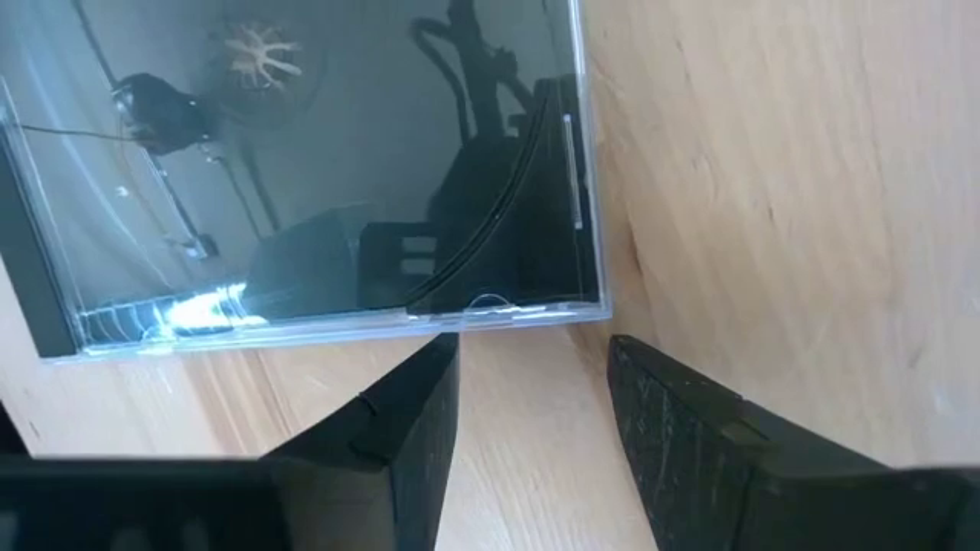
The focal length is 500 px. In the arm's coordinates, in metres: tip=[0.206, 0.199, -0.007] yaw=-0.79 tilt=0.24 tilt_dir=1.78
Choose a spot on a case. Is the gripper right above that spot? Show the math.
Case: pixel (297, 170)
Where the gripper would land: (541, 356)
Error right in the picture: about -0.053 m
Error up in the picture: about 0.040 m
Picture right, in the arm's axes = (cos(yaw), sin(yaw)) = (cos(-0.79), sin(-0.79)) = (0.704, -0.710)
Picture up, in the arm's axes = (-sin(yaw), cos(yaw)) = (0.710, 0.704)
Move = error right * picture right + error up * picture up = -0.053 * (0.704, -0.710) + 0.040 * (0.710, 0.704) = (-0.009, 0.066) m
New position = tip + move = (0.206, 0.199) + (-0.009, 0.066) = (0.197, 0.265) m
Distance to move = sqrt((-0.009)^2 + 0.066^2) = 0.067 m
Lined up (within 0.02 m)? 0.067 >= 0.02, so no
